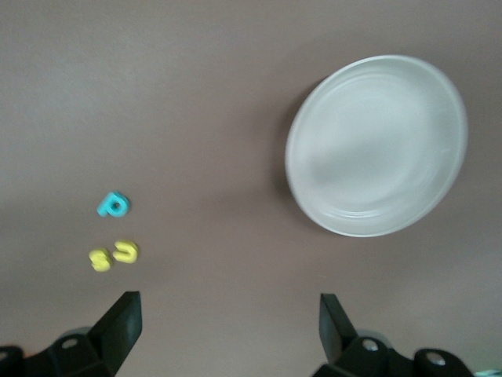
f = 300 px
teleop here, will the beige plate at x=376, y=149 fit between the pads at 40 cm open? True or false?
true
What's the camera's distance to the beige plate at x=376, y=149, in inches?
~14 in
